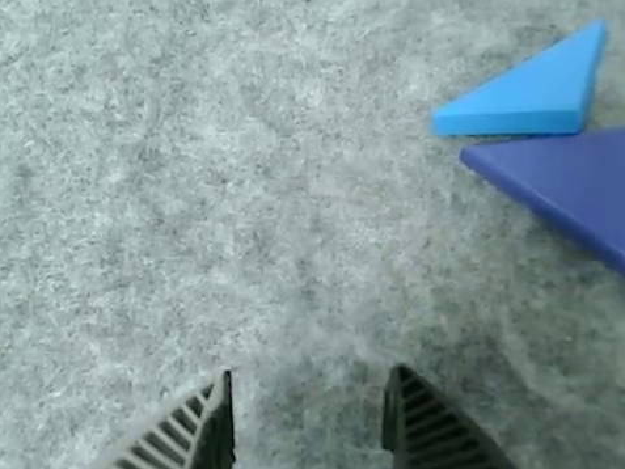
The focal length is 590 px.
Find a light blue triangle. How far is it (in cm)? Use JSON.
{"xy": [533, 88], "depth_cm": 13.8}
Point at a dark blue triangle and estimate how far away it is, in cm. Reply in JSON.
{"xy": [619, 193], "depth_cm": 13.3}
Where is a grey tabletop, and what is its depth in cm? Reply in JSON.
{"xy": [70, 173], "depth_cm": 16.5}
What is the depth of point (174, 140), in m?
0.162
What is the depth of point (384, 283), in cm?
15.1
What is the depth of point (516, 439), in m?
0.142
